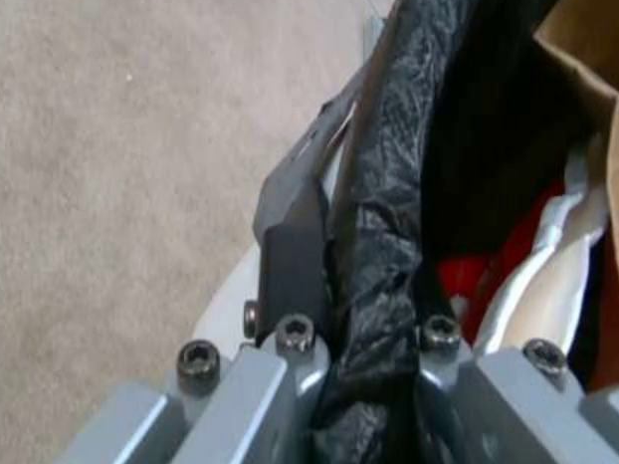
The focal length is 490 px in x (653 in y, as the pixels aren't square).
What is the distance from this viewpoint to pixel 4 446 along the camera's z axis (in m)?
0.451

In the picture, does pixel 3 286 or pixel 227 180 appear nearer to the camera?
pixel 3 286

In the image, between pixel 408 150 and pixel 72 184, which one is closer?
pixel 408 150

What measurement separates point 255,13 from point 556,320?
110.4 cm

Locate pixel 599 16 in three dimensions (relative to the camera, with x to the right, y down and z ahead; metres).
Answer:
(0.088, -0.049, 0.147)

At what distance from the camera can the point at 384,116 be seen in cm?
10.3

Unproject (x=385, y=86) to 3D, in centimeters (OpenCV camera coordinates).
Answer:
(1.7, -2.4, 10.5)

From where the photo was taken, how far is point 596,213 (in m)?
0.144

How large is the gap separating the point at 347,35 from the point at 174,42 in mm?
710

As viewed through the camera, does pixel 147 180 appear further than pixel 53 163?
Yes

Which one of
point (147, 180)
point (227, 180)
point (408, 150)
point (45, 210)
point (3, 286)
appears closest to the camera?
point (408, 150)

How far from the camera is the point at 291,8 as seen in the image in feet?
4.198

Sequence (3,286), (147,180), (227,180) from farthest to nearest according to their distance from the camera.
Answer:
(227,180)
(147,180)
(3,286)

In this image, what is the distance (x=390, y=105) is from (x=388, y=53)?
0.041ft

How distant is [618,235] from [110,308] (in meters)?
0.558

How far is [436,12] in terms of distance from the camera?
4.36 inches

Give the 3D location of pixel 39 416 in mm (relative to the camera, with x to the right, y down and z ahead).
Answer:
(-274, 141, 481)

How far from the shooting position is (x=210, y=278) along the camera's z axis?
2.325 ft

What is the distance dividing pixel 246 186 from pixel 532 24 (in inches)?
28.55

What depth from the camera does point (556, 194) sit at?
0.162m

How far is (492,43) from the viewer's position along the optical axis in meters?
0.148

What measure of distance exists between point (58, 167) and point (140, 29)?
1.001 feet

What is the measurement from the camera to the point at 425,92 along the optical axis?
0.105 meters
